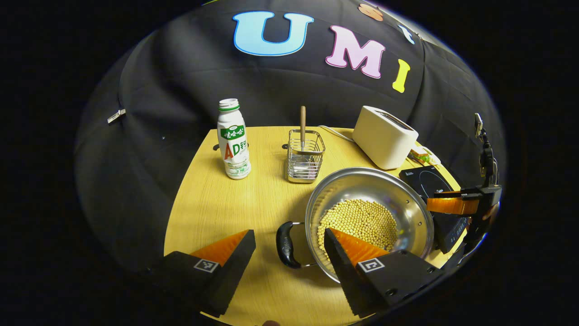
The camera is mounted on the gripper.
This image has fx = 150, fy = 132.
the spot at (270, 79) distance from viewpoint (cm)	49
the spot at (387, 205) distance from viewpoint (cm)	27
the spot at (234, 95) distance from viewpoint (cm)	49
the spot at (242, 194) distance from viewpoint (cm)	28
